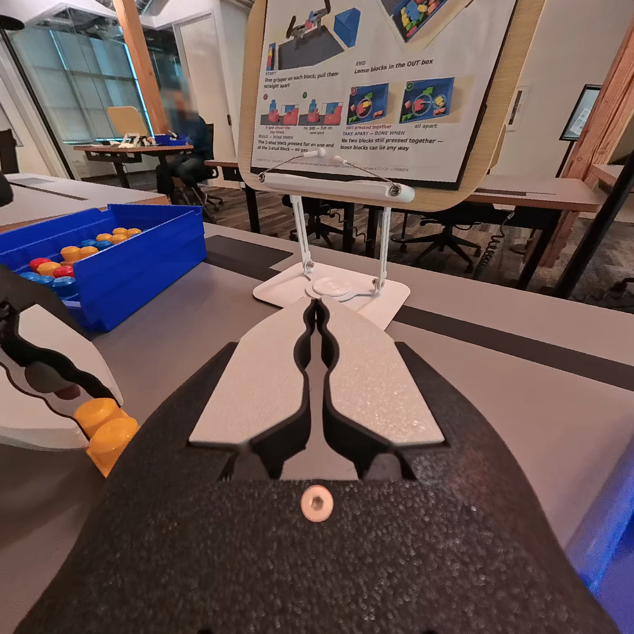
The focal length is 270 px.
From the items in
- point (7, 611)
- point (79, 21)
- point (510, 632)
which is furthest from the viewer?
point (79, 21)

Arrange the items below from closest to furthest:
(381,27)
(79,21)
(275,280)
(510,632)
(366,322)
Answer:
(510,632)
(366,322)
(381,27)
(275,280)
(79,21)

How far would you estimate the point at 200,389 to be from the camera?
77 millimetres

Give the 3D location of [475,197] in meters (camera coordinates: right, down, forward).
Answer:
(0.762, -0.575, 1.277)

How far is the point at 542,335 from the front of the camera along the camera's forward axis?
1.124 feet

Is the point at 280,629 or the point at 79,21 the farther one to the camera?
the point at 79,21

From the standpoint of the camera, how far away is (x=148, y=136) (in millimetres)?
2795

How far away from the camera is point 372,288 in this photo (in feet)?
1.438

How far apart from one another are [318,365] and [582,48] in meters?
7.186

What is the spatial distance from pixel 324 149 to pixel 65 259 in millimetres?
462

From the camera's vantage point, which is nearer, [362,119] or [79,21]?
[362,119]

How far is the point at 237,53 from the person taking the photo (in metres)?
4.148

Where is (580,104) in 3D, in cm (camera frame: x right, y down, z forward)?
(178.6, -144.5, 180.6)

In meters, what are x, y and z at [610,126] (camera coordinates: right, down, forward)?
(1.796, -1.164, 1.627)

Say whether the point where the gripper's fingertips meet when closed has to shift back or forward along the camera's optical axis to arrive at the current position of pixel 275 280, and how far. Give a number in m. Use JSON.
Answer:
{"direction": "forward", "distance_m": 0.324}

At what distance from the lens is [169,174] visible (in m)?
3.037

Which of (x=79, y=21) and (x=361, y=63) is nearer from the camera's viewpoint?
(x=361, y=63)

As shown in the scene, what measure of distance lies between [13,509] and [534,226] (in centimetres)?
177.4

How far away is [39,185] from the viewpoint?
1020mm

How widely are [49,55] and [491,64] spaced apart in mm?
7268

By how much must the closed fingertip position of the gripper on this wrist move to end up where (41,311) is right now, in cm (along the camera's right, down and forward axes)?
(-19.4, 0.5, 4.3)

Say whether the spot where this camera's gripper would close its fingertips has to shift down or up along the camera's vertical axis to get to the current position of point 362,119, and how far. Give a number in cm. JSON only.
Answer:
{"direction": "up", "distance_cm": 21.2}

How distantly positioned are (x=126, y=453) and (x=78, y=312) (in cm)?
35.5

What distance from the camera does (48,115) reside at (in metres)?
4.357

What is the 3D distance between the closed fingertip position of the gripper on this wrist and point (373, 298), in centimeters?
28.7

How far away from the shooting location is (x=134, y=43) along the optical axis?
10.625ft

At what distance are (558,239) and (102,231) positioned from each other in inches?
107.89
